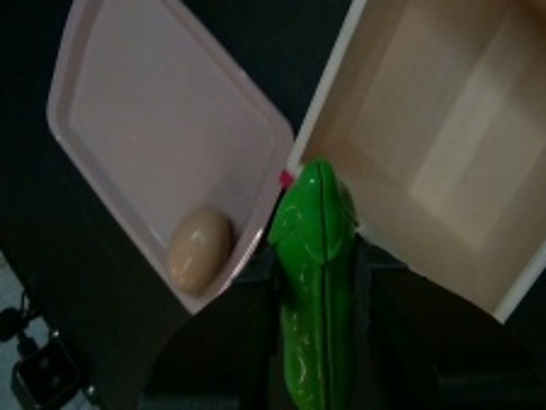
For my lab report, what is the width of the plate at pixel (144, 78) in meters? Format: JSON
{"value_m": 0.237}
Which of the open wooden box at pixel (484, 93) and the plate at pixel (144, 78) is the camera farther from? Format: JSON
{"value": "plate"}
